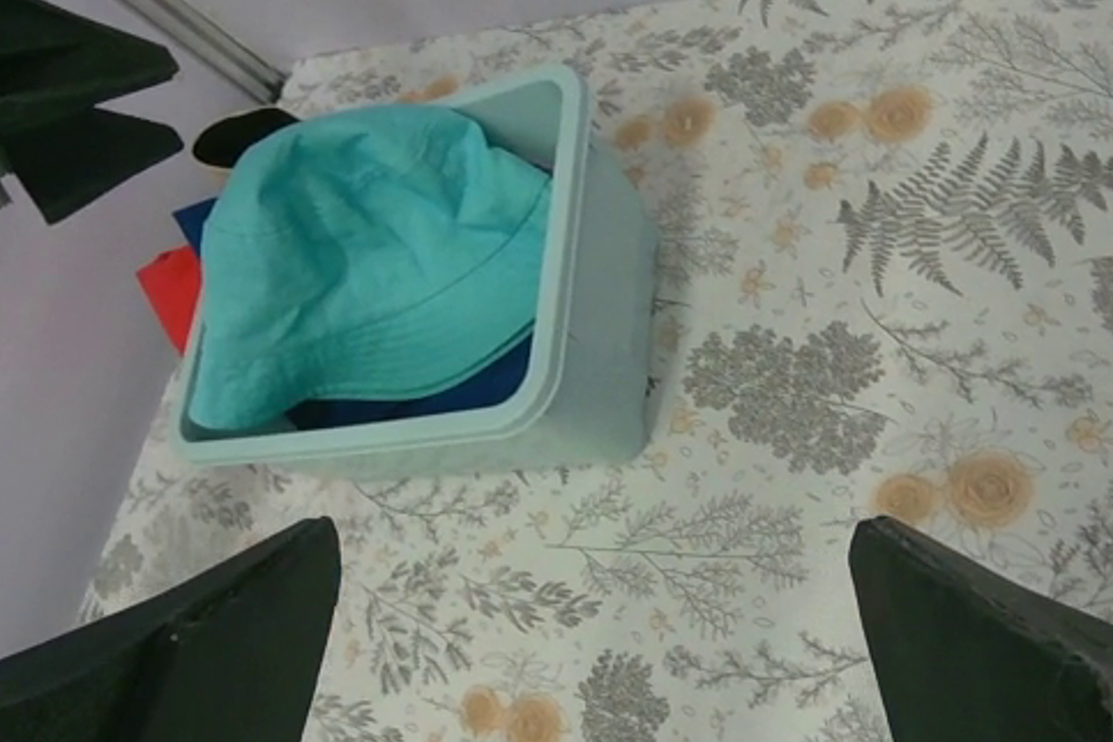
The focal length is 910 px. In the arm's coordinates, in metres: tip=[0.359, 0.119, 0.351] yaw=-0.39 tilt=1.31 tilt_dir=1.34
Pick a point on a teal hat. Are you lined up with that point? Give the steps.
Teal hat: pixel (374, 236)
Where the gripper would land, going straight down: (965, 697)
Gap right in the picture ≈ -0.286 m
Gap up in the picture ≈ 0.275 m
Picture right, in the arm's axes = (cos(yaw), sin(yaw)) = (cos(-0.39), sin(-0.39)) = (0.925, -0.380)
Picture up, in the arm's axes = (-sin(yaw), cos(yaw)) = (0.380, 0.925)
Move = gap right * picture right + gap up * picture up = -0.286 * (0.925, -0.380) + 0.275 * (0.380, 0.925) = (-0.160, 0.363) m
Goal = tip + move = (0.359, 0.119) + (-0.160, 0.363) = (0.199, 0.482) m
Distance to move = sqrt((-0.160)^2 + 0.363^2) = 0.397 m
Lined up (within 0.02 m)? 0.397 >= 0.02, so no
